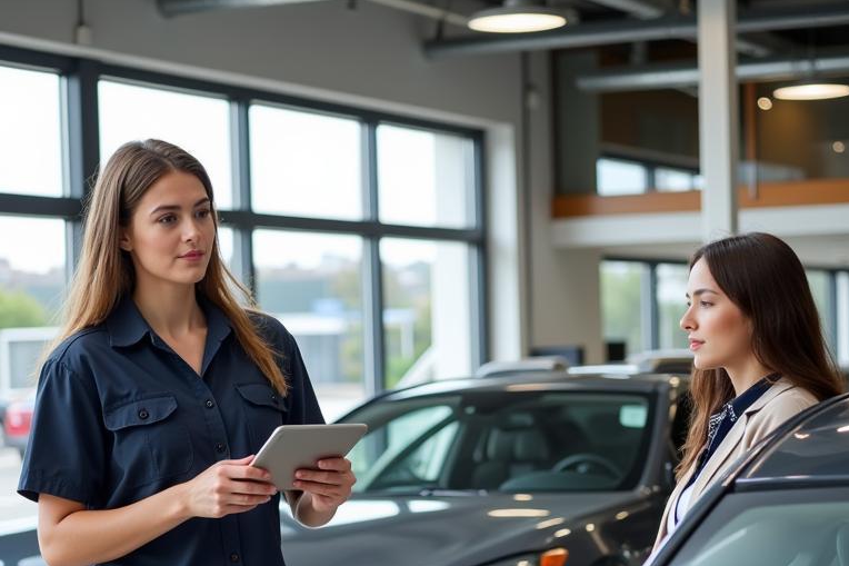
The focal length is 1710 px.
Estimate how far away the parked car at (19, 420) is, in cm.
1002.3
